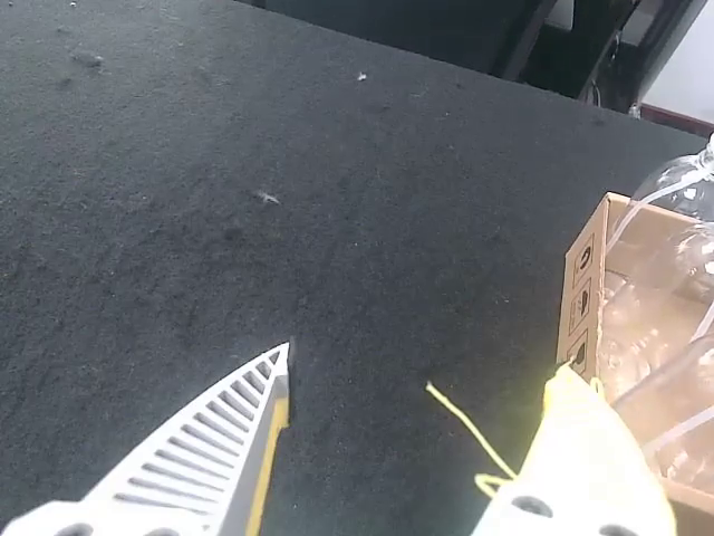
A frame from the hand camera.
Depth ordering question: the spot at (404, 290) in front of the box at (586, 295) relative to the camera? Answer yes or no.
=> No.
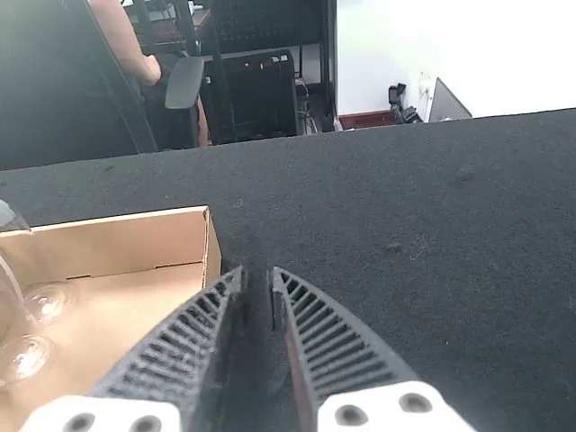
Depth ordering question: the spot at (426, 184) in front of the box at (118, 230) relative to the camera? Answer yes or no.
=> No.
